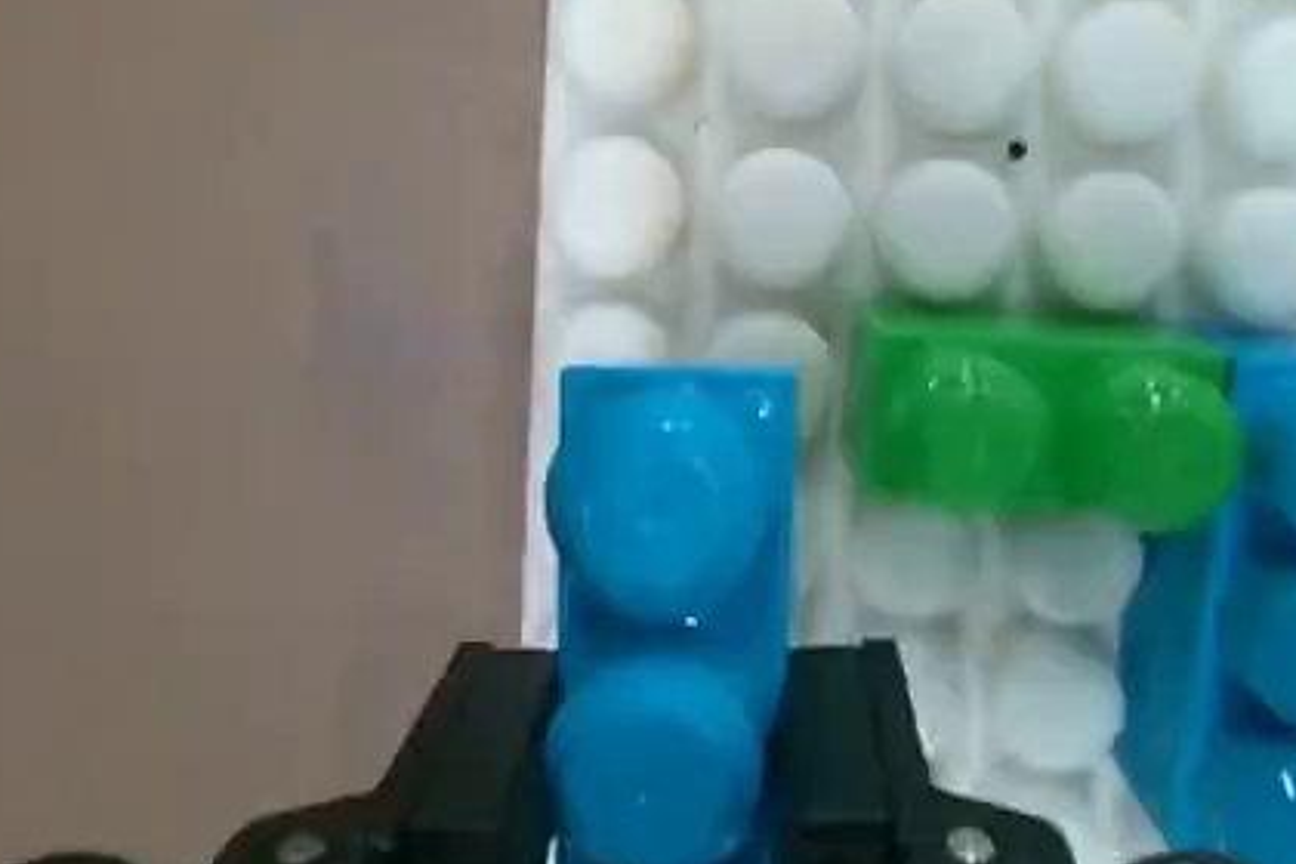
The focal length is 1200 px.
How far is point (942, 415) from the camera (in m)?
0.191
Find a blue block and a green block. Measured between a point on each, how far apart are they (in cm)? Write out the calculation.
Blue block: pixel (1260, 646), depth ≈ 20.0 cm
Green block: pixel (979, 415), depth ≈ 19.0 cm
Gap across the image ≈ 6.4 cm
Depth gap = 20.0 − 19.0 = 1.0 cm
Distance = √(gap across the image² + depth gap²) = √(6.4² + 1.0²) = 6.5 cm
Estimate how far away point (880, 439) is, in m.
0.199
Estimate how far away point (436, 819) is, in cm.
10.5
